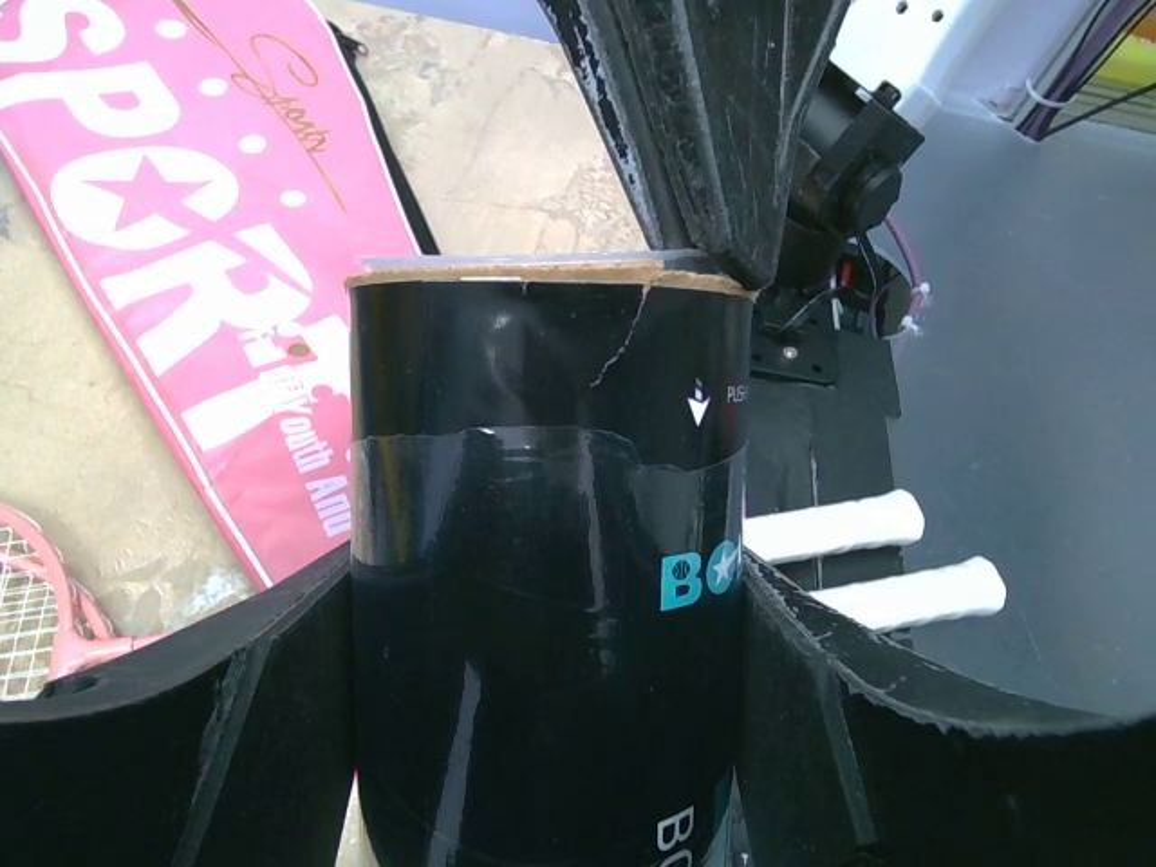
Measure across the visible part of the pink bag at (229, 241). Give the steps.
Physical size ≈ 20.7 cm
Opposite edges: (94, 314), (382, 161)
Apparent size = sqrt((382 - 94)^2 + (314 - 161)^2) = 326 px
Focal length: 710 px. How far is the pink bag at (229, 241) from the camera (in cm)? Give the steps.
Depth = focal length * physical size / apparent size = 710 * 20.7 / 326 = 45.1 cm
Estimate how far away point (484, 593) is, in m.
0.09
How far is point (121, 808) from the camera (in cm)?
6.1
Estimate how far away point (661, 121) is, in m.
0.09
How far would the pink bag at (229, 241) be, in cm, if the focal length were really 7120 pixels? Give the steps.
Depth = focal length * physical size / apparent size = 7120 * 20.7 / 326 = 452.1 cm
